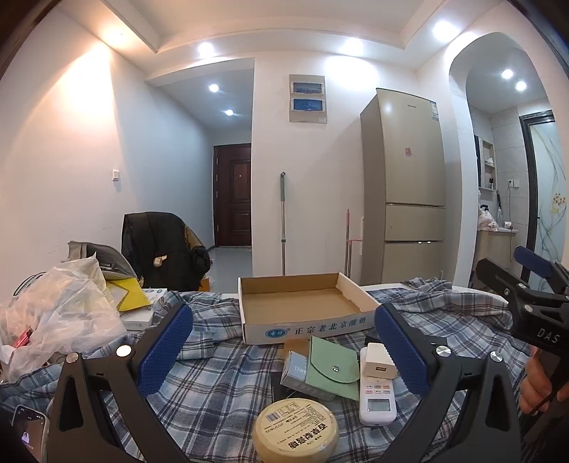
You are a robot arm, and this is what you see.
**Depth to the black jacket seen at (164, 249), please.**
131.0 centimetres.

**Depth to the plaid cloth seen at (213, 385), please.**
21.7 centimetres.

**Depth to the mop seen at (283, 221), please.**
177.0 centimetres.

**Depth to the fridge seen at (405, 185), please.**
123.1 centimetres.

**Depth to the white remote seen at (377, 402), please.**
16.6 centimetres.

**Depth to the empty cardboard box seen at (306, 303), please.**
43.9 centimetres.

